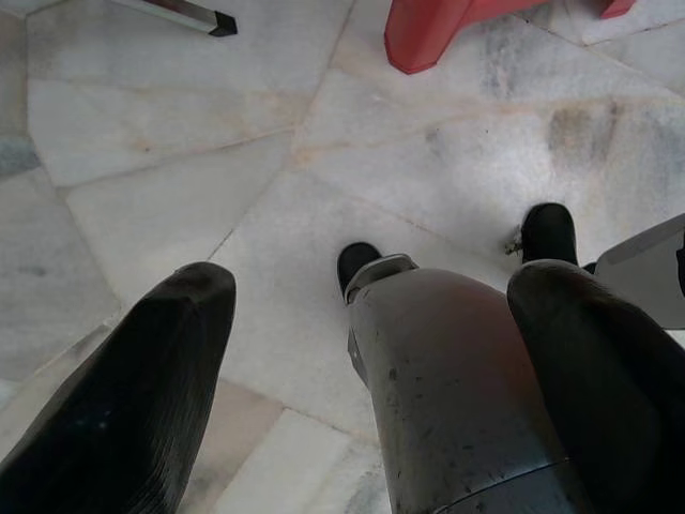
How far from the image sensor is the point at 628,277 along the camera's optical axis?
402mm

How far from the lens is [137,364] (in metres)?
0.061

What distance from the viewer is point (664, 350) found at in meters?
0.063

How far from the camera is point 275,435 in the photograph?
0.627m

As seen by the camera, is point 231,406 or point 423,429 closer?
point 423,429

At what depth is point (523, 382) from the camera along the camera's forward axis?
0.094 metres

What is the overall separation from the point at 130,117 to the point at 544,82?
1.883 ft

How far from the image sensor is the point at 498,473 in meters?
0.082

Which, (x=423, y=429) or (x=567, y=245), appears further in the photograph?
(x=567, y=245)

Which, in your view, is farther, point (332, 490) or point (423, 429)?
point (332, 490)

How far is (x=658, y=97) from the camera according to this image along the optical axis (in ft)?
1.974

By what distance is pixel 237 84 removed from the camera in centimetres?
58.8

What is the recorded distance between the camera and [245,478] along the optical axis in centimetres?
63.3

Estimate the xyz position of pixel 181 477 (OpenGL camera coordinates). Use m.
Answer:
(-0.030, -0.040, -0.077)

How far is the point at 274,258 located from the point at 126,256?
0.685 feet

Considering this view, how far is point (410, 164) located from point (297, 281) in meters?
0.226

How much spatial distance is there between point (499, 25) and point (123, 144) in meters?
0.542

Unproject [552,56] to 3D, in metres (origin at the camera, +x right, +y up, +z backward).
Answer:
(0.284, 0.277, -0.594)

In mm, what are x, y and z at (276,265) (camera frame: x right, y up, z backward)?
(-99, -11, -607)

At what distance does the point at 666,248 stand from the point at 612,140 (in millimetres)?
308

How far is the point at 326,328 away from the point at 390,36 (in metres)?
0.397
